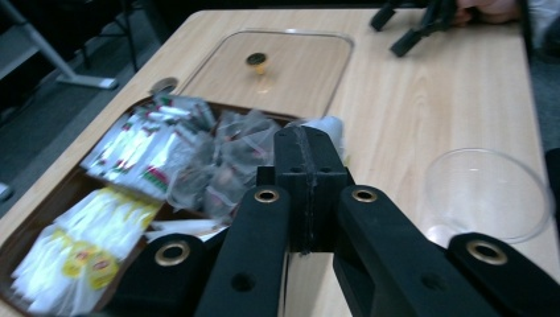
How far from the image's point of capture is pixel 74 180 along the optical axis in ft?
1.038

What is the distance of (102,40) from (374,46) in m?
2.366

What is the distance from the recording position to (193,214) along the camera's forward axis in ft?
0.856

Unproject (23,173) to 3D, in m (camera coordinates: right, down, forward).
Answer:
(-1.309, 0.076, 1.448)

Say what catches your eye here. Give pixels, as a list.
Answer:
- white sachet (329, 128)

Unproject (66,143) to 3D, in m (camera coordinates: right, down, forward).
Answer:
(-1.147, -0.084, 1.528)

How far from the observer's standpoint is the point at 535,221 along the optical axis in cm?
25.4

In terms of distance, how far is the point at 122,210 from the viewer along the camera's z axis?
30.3 centimetres

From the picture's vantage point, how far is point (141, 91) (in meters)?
0.495

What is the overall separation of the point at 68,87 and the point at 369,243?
2340 millimetres

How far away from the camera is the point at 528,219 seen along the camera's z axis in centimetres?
25.5

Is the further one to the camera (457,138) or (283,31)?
(283,31)

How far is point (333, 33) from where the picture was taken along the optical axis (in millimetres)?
488

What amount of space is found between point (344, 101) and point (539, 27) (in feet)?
0.894

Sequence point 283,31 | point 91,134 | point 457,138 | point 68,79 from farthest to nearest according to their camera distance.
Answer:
point 68,79
point 283,31
point 91,134
point 457,138

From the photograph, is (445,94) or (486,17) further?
(486,17)

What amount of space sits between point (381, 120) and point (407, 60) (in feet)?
0.409

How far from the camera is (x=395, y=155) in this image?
32.1 centimetres
